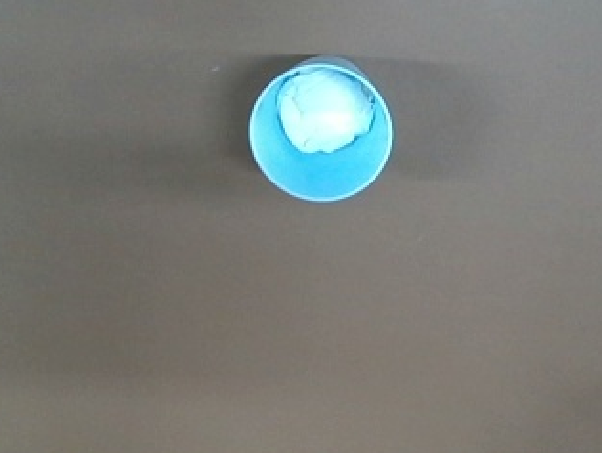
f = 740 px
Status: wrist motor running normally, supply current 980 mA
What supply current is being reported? 980 mA
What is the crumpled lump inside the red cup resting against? The cup is blue, not red; the lump rests against its inner side.
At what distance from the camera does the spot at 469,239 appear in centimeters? Around 49.9 cm.
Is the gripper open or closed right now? Can't tell; no gripper is visible.
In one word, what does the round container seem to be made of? Plastic
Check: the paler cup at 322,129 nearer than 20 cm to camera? Nope.
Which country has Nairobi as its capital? Kenya
